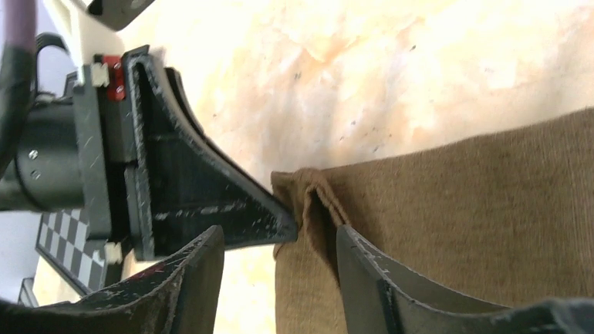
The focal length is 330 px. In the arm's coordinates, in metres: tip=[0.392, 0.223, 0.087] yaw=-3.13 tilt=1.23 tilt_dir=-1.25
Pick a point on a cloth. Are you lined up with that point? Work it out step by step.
Cloth: at (485, 208)
Going straight down, the gripper lands at: (357, 243)
Offset right in the picture ≈ 0.071 m
Offset up in the picture ≈ 0.012 m
Picture right, in the arm's axes = (cos(yaw), sin(yaw)) = (cos(-3.13), sin(-3.13)) = (-1.000, -0.012)
Picture up, in the arm's axes = (-sin(yaw), cos(yaw)) = (0.012, -1.000)
Move = offset right * picture right + offset up * picture up = 0.071 * (-1.000, -0.012) + 0.012 * (0.012, -1.000) = (-0.071, -0.013) m
Target = tip + move = (0.392, 0.223) + (-0.071, -0.013) = (0.321, 0.210) m
Length of the move = sqrt((-0.071)^2 + (-0.013)^2) = 0.072 m
Lined up (within 0.02 m)? 0.072 >= 0.02, so no
